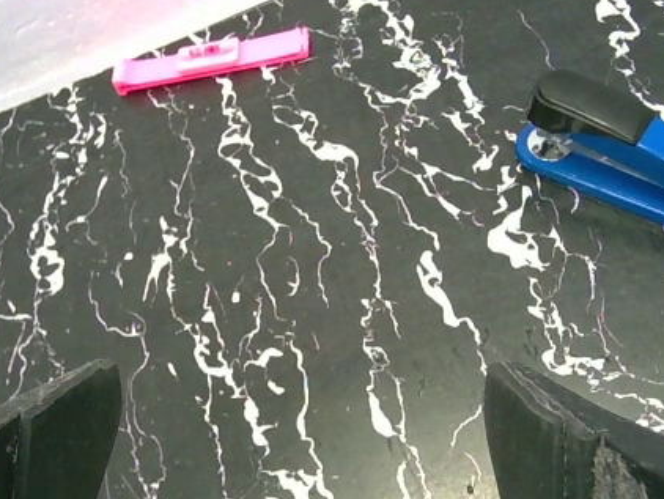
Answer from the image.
the surface at 584,148 to the surface at 582,240 dist	5.4 cm
camera depth of the surface at 252,107	47.2 cm
the surface at 582,240 depth estimate	36.0 cm
range to the surface at 402,109	43.8 cm
farther target (the surface at 532,340, the surface at 161,27)	the surface at 161,27
the surface at 584,148 z-depth	36.7 cm
